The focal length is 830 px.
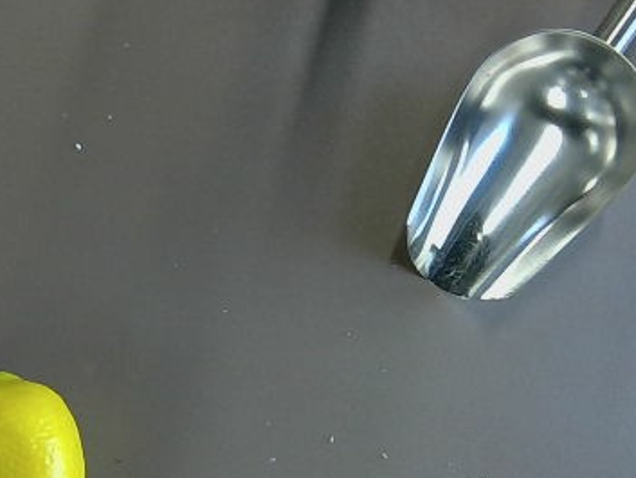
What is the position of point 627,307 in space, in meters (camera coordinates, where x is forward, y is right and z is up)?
(0.469, 0.171, -0.038)

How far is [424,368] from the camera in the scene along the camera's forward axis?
0.449 m

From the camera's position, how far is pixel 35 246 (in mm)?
438

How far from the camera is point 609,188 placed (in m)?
0.450

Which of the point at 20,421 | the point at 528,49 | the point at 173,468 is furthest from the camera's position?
the point at 528,49

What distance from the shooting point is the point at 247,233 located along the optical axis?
1.484 feet

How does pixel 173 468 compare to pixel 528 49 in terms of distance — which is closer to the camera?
pixel 173 468

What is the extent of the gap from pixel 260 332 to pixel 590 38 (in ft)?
0.766

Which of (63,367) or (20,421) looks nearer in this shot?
(20,421)

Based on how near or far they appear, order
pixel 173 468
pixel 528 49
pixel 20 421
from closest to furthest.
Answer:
pixel 20 421, pixel 173 468, pixel 528 49

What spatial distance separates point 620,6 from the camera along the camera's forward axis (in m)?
0.472

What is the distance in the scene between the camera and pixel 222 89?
0.467 m

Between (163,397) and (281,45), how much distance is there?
0.207 m

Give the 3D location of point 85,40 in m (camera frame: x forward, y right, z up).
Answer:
(0.463, -0.130, 0.111)

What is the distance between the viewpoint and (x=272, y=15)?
18.83 inches

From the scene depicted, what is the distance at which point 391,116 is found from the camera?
18.70 inches

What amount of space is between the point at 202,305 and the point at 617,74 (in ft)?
0.824

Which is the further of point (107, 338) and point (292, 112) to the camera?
point (292, 112)

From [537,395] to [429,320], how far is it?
0.070 metres

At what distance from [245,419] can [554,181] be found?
207 millimetres

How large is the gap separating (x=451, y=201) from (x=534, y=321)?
0.082 m

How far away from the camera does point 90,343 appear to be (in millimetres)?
432

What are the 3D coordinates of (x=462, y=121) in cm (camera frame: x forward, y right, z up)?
(44.6, 7.6, 6.2)
